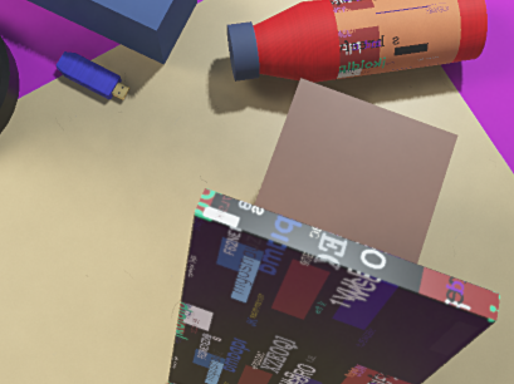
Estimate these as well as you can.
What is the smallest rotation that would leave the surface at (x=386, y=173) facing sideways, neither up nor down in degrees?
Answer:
90°.
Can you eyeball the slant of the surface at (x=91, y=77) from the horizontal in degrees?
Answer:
1°.
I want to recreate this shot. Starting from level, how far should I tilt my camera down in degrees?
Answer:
77°.
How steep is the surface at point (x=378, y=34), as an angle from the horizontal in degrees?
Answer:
26°.
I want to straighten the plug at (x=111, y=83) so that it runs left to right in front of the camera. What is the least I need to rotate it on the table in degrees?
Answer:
27°.
